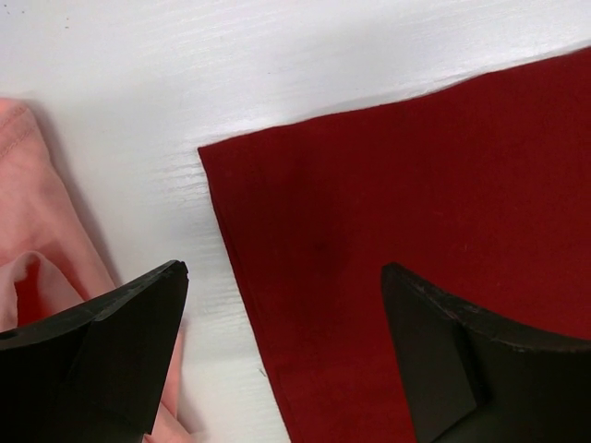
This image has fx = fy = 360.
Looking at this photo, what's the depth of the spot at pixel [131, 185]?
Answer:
18.1 centimeters
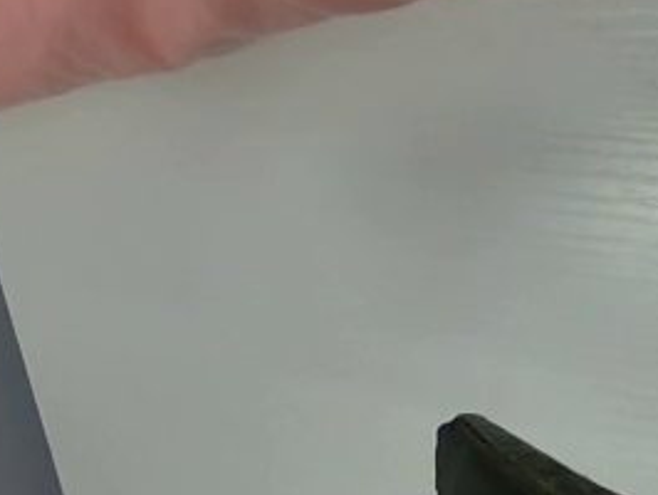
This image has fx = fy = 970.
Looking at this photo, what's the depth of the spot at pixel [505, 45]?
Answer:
21.5 centimeters
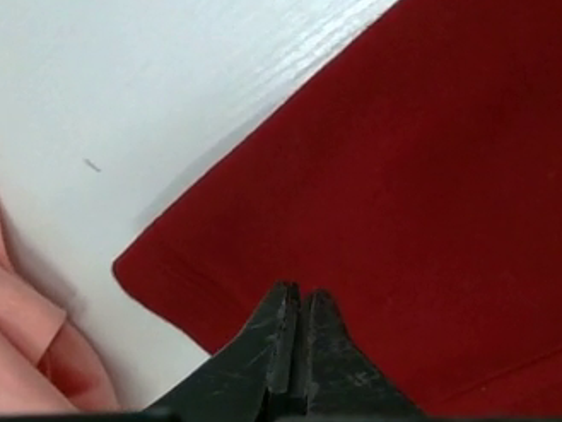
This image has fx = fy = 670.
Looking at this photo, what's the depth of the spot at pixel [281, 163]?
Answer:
20.4 centimeters
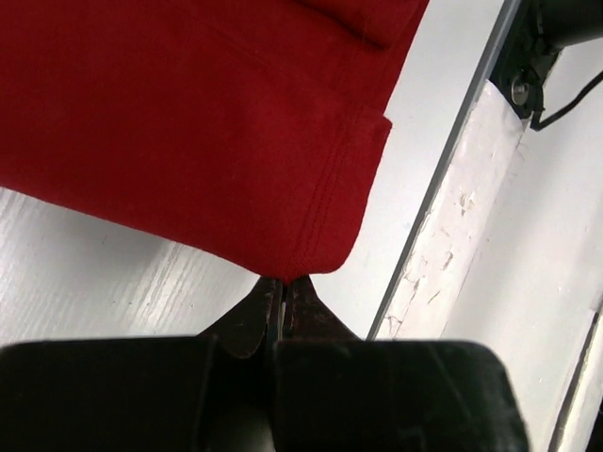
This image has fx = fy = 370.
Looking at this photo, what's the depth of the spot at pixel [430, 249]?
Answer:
33.0 centimeters
